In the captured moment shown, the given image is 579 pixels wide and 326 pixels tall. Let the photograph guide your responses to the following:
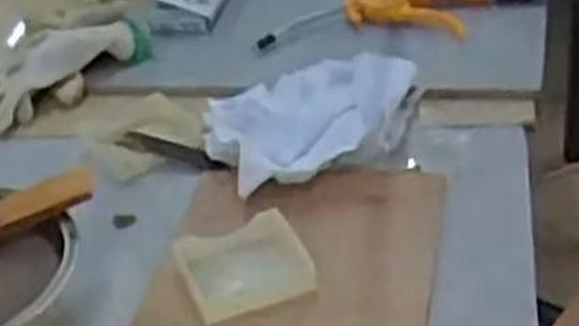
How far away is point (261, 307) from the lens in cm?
66.8

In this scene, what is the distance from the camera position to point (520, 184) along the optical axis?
0.767 meters

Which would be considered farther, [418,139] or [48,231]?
[418,139]

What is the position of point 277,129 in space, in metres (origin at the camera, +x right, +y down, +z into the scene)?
(-0.009, -0.025, 0.813)

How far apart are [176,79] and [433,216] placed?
324mm

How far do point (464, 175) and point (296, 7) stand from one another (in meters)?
0.421

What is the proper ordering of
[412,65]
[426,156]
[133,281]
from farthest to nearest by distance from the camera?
[412,65] > [426,156] > [133,281]

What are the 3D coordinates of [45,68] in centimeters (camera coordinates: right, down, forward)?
(-21.4, -8.3, 96.3)

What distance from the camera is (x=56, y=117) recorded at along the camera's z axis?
0.917m

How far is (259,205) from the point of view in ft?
2.451

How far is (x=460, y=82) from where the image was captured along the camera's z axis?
88.0 centimetres

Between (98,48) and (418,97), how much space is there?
29.3cm

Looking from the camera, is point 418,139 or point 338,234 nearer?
point 338,234

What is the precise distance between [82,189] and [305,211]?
0.163m

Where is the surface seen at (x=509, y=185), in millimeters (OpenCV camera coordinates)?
(159, 16, 766)

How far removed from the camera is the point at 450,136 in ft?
2.681

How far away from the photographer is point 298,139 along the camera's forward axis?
0.798 meters

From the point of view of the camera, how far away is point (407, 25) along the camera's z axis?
977 millimetres

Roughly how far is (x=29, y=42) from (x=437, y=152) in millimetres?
410

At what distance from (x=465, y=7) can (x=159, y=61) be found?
288 mm

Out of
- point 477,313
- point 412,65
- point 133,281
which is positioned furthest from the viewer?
point 412,65

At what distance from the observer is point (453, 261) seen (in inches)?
26.72
